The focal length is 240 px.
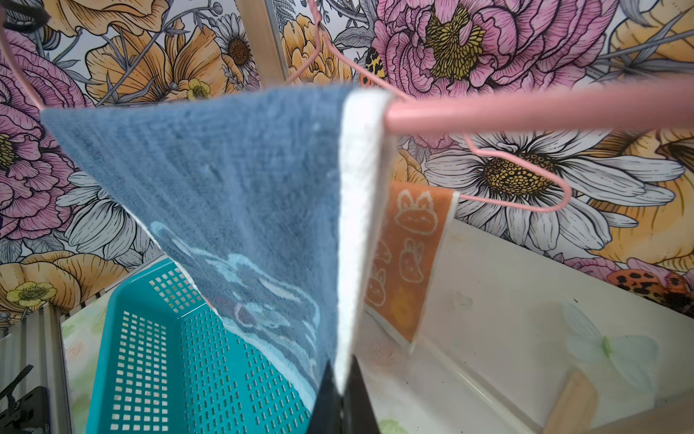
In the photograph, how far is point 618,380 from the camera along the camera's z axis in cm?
31.4

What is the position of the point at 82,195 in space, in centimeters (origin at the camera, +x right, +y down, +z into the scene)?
(-53.3, -6.1, 50.1)

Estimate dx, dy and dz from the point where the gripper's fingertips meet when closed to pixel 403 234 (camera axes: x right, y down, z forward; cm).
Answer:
(7.9, -4.1, 21.6)

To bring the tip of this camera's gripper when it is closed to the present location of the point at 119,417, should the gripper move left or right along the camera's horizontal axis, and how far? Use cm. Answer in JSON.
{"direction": "left", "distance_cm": 26.3}

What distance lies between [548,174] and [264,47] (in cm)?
43.6

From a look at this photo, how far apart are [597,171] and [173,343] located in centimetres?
71.0

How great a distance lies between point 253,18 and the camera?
0.259 metres

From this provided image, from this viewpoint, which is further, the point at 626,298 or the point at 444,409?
the point at 626,298

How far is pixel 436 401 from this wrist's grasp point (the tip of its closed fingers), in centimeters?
31.1

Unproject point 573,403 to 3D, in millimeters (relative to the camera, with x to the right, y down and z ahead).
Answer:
(288, 203, 299)

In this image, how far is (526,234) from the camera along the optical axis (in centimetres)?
47.1

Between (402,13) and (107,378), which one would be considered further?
(402,13)

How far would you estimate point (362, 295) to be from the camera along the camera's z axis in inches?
2.55

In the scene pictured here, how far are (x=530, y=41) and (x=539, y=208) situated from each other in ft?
0.776

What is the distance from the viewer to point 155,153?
0.079 meters

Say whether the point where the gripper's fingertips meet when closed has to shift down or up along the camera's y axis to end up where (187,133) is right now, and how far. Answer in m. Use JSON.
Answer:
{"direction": "up", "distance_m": 0.074}

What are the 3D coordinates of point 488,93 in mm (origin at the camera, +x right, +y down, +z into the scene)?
(234, -197, 385)

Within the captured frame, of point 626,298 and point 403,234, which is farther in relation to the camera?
point 626,298

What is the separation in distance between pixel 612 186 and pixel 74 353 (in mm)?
919

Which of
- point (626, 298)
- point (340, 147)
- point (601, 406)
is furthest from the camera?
point (626, 298)

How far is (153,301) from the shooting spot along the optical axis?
42.3cm

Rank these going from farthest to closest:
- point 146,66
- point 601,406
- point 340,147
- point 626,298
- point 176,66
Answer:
point 176,66
point 146,66
point 626,298
point 601,406
point 340,147

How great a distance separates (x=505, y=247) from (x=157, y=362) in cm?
63.6

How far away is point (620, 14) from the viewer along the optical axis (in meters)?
0.263

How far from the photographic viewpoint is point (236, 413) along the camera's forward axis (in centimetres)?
34.1

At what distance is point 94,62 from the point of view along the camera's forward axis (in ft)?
1.453

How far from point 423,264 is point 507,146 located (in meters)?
0.270
